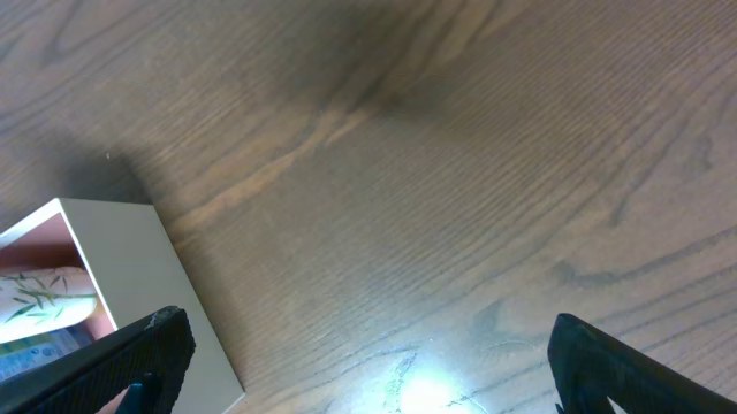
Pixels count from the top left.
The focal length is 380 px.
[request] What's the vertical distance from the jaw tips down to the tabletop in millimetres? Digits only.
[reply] 210
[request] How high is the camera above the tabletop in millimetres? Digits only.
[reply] 305
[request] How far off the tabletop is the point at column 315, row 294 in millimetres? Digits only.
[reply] 0
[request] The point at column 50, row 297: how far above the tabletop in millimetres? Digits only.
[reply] 68
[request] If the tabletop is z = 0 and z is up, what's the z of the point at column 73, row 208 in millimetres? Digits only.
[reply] 85
